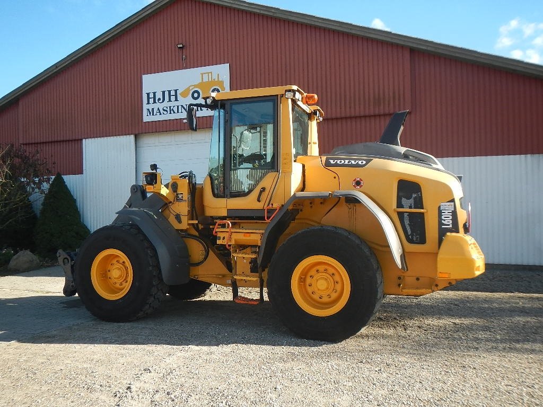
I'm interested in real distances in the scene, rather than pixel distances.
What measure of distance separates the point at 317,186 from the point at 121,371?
9.95 ft

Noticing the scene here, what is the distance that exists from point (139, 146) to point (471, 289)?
32.5 feet

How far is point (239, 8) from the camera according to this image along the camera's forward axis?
12.3 m

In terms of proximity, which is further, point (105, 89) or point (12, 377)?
point (105, 89)

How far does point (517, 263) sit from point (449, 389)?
779 cm

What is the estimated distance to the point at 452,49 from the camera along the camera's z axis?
407 inches

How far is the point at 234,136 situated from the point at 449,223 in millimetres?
2840

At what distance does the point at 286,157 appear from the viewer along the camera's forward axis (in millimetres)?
5578

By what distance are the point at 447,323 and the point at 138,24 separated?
1225cm

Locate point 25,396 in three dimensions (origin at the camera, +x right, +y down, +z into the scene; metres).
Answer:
(-1.99, 1.55, 3.64)

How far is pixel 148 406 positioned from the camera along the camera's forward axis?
3.41 meters

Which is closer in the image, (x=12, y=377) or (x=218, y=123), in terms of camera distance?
(x=12, y=377)

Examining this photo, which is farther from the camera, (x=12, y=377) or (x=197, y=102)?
(x=197, y=102)

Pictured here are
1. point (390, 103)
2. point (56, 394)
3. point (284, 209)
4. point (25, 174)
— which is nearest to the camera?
point (56, 394)

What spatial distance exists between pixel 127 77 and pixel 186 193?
888 cm

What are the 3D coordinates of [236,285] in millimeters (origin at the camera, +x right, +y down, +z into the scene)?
(-457, 1077, 5934)

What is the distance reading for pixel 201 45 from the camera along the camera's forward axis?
12.9 m

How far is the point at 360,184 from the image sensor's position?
5336mm

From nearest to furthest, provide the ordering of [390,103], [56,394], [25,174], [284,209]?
[56,394], [284,209], [390,103], [25,174]

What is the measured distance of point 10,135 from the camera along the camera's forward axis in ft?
51.8

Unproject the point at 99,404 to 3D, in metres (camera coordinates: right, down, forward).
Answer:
(-1.32, 1.54, 3.46)

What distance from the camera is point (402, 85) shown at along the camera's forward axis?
35.7 ft

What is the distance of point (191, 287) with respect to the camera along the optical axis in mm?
7363
